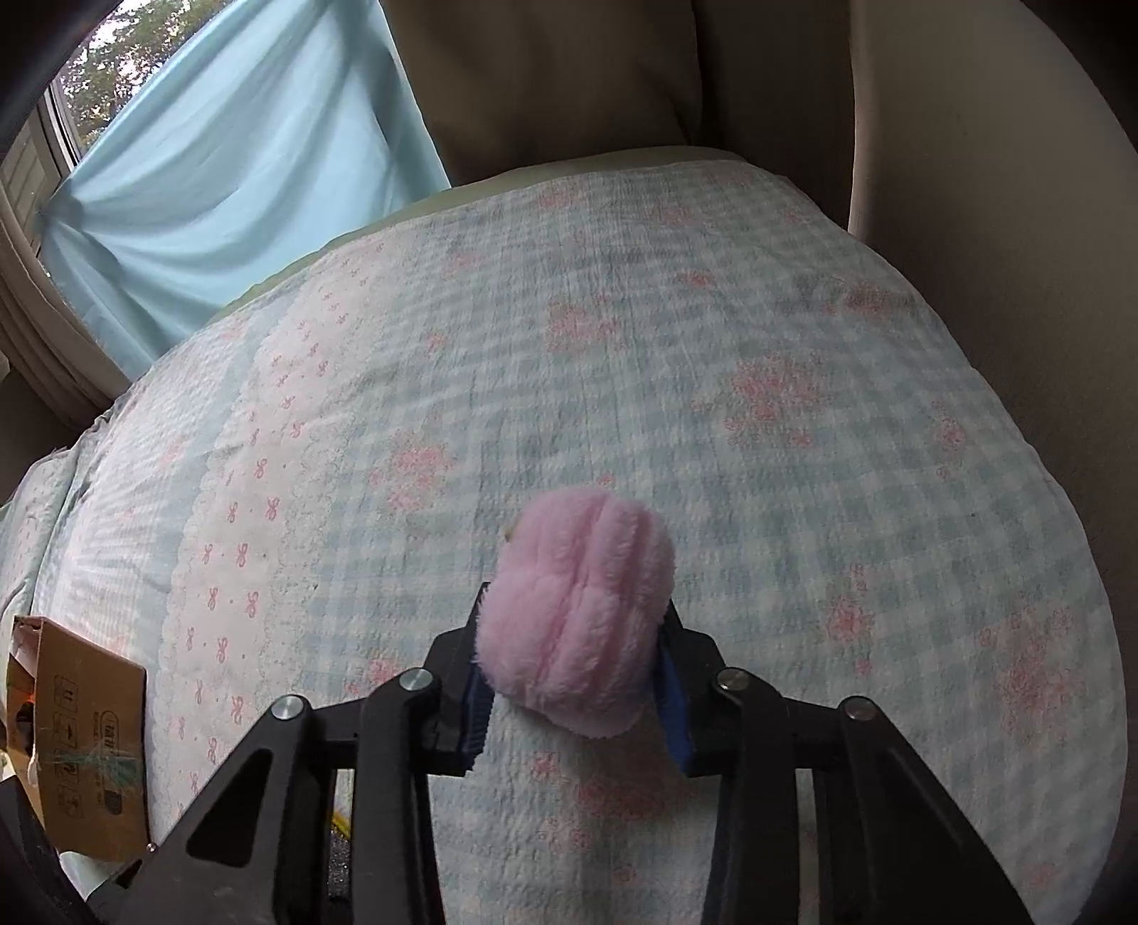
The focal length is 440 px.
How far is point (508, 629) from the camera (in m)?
0.088
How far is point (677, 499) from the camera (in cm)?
16.1
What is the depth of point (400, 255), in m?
0.356
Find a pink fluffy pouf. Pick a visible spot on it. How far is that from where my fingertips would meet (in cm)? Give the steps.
Where the fingertips would meet: pixel (574, 607), depth ≈ 12.9 cm
Pink fluffy pouf: pixel (575, 605), depth ≈ 9.0 cm
Ahead = object depth − fingertip depth = 9.0 − 12.9 = -3.9 cm
Right of the fingertips ≈ 0.0 cm
Down from the fingertips ≈ -1.1 cm
Straight-line distance = √(ahead² + right² + down²) = √((-3.9)² + 0.0² + (-1.1)²) = 4.1 cm
